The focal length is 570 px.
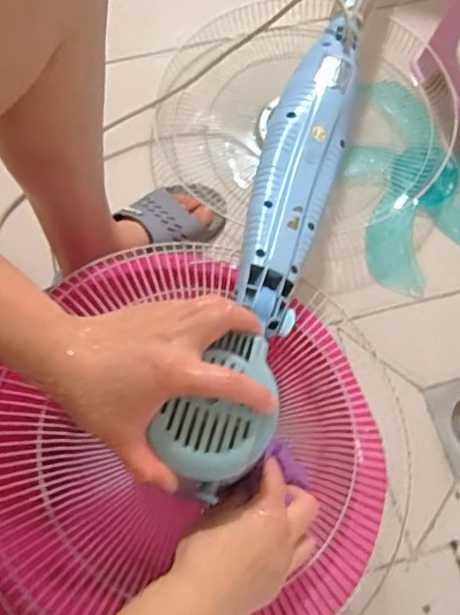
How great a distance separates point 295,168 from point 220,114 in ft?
1.284

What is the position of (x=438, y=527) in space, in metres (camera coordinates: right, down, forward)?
(0.258, 0.271, 0.698)

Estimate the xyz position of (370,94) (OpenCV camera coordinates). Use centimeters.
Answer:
(21.9, -33.1, 89.0)

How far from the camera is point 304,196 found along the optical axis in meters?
0.535

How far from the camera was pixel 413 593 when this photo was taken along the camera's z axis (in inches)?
26.53

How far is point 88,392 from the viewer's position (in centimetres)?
36.2

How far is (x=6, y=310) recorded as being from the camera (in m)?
0.359

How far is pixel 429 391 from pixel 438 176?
312mm

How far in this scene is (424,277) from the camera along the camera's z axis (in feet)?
2.614

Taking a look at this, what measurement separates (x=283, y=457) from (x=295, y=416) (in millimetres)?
54

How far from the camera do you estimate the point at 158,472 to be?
1.258 feet

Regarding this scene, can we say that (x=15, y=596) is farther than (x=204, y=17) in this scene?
No

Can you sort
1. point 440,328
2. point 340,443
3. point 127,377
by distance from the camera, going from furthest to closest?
point 440,328
point 340,443
point 127,377

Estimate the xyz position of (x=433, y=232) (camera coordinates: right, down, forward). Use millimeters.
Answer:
(289, -107, 811)

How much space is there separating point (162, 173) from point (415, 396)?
483 mm

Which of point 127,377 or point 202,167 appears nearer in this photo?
point 127,377

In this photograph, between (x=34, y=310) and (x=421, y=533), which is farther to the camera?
(x=421, y=533)

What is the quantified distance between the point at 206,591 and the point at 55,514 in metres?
0.176

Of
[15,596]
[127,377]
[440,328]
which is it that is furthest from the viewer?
[440,328]

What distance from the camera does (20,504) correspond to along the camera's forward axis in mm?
479

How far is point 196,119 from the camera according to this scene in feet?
2.912

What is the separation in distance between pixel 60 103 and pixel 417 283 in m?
0.527

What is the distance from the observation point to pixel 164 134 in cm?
87.5
